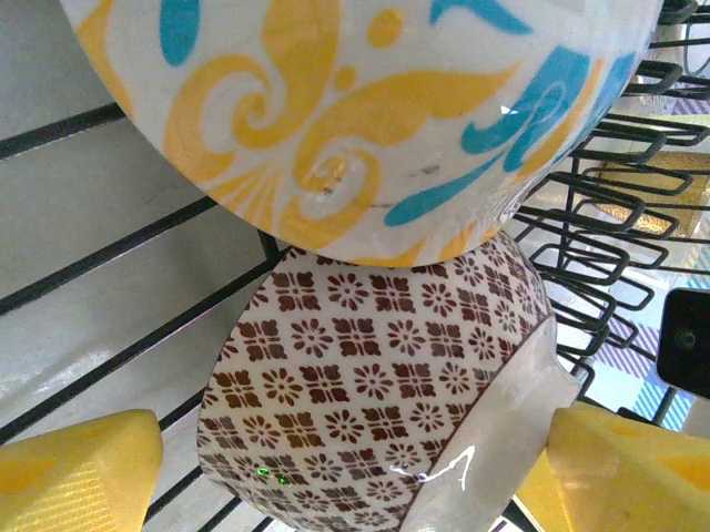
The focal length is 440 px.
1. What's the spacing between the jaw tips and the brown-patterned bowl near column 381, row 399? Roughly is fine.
0.02 m.
